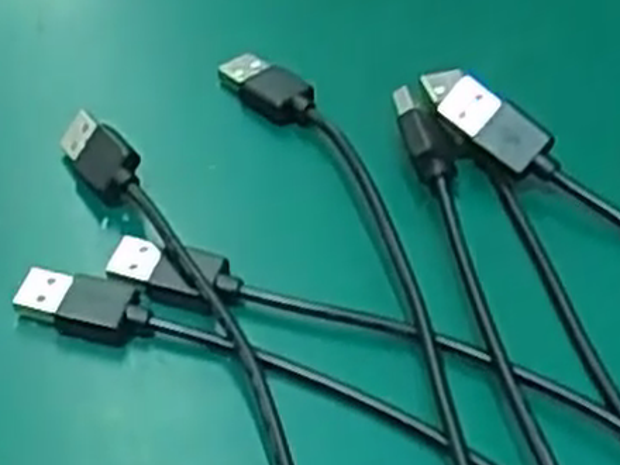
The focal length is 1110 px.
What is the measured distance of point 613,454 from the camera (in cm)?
24.7

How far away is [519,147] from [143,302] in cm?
10.5

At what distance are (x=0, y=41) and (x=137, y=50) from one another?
4.7cm

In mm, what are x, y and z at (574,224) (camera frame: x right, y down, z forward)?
(66, -2, 294)

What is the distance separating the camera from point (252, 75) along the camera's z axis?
321 mm

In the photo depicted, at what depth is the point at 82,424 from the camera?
9.64 inches

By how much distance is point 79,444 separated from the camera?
0.789 feet

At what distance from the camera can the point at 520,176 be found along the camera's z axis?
0.969 feet

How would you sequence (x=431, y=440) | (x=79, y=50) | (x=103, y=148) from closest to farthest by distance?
(x=431, y=440)
(x=103, y=148)
(x=79, y=50)

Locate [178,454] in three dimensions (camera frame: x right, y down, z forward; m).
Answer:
(-0.028, 0.048, 0.238)

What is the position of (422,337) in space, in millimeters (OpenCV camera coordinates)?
(25, 24, 258)

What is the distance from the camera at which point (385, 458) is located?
24.7 centimetres

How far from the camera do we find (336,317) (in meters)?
0.263

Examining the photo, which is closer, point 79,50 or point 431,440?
point 431,440

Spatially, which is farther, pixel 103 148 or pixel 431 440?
pixel 103 148

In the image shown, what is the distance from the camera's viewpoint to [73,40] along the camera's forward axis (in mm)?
356

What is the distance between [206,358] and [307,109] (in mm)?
85

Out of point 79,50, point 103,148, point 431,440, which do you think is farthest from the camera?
point 79,50

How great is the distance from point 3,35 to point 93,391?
6.18 inches

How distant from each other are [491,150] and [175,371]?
10.1 cm

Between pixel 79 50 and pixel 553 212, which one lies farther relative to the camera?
pixel 79 50

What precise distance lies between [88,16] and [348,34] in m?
0.089

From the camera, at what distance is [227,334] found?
0.839ft
